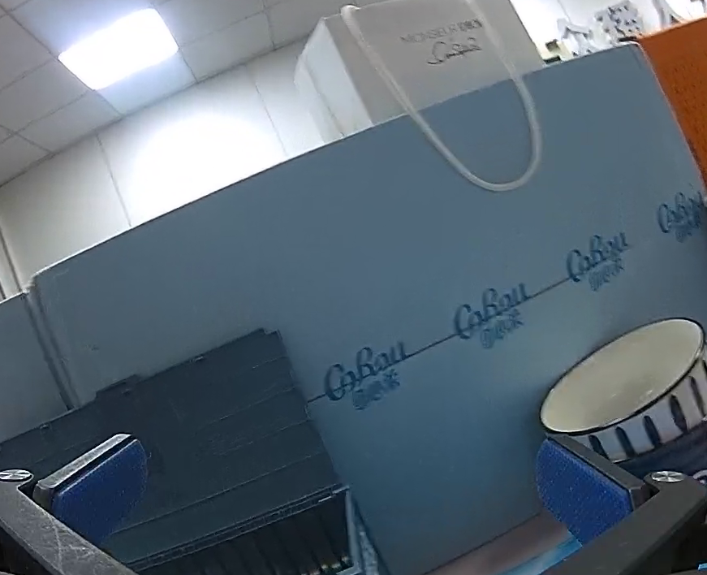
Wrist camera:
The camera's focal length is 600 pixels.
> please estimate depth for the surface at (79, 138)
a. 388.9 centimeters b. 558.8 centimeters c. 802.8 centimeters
a. 388.9 centimeters
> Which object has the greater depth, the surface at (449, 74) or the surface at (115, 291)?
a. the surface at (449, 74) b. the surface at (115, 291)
a. the surface at (449, 74)
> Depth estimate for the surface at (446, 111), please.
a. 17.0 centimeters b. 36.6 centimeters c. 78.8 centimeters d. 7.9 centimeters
b. 36.6 centimeters
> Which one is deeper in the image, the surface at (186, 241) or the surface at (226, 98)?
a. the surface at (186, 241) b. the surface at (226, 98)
b. the surface at (226, 98)
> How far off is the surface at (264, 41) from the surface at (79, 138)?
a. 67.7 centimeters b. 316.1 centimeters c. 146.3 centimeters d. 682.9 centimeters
c. 146.3 centimeters
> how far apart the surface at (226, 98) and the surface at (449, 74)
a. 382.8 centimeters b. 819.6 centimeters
a. 382.8 centimeters
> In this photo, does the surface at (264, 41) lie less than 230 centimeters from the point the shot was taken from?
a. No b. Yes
a. No
